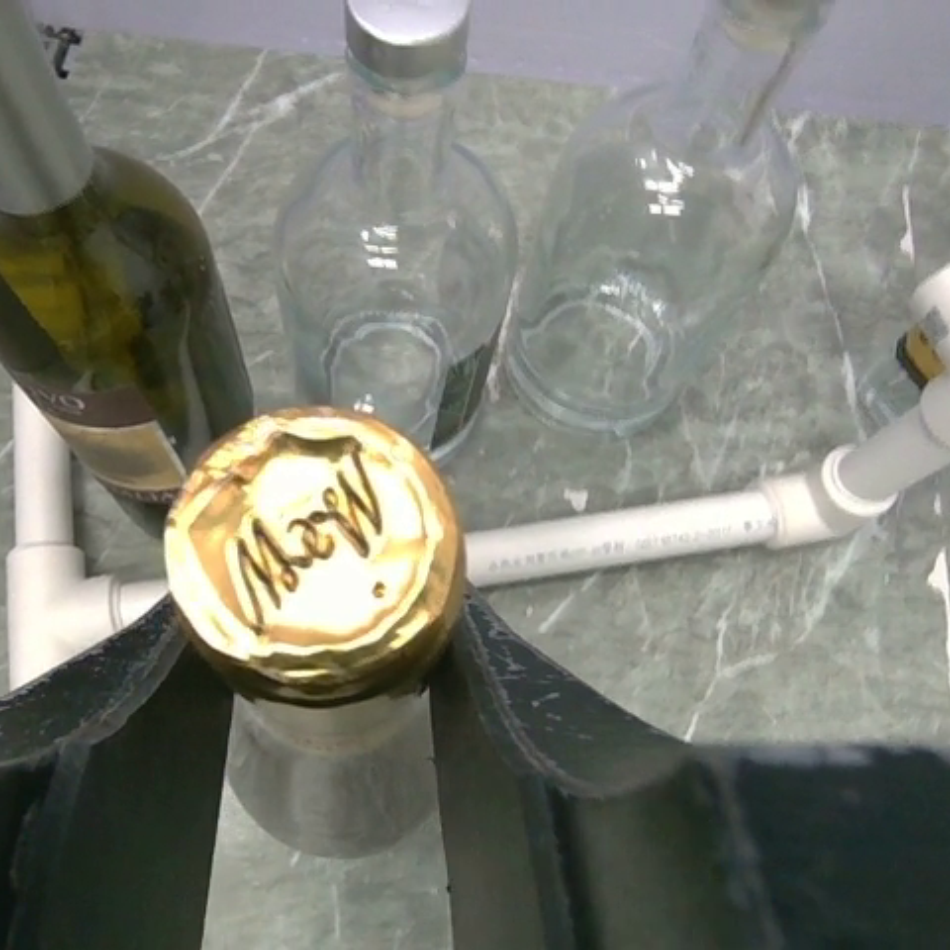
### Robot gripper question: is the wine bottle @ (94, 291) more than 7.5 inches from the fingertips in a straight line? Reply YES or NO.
NO.

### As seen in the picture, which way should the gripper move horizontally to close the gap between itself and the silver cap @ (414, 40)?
Right.

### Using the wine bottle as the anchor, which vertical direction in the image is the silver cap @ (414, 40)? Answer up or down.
Up.

